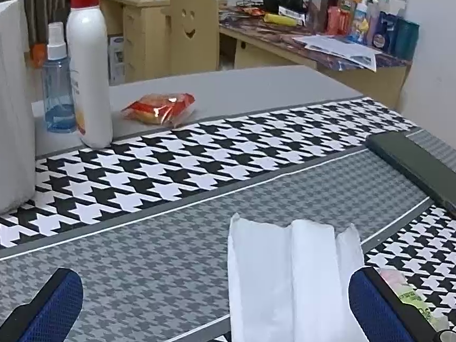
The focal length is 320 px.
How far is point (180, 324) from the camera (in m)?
0.18
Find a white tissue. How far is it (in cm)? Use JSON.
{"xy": [289, 275], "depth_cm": 20.9}
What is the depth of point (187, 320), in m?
0.18
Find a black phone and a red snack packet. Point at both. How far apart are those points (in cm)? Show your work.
Black phone: pixel (414, 162), depth: about 33.4 cm
Red snack packet: pixel (158, 110), depth: about 36.6 cm
Difference across the image: about 31.1 cm
Depth difference = 36.6 - 33.4 = 3.2 cm
Straight-line distance = sqrt(difference across the image^2 + depth difference^2) = sqrt(31.1^2 + 3.2^2) = 31.3 cm
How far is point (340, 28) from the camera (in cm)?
107.1
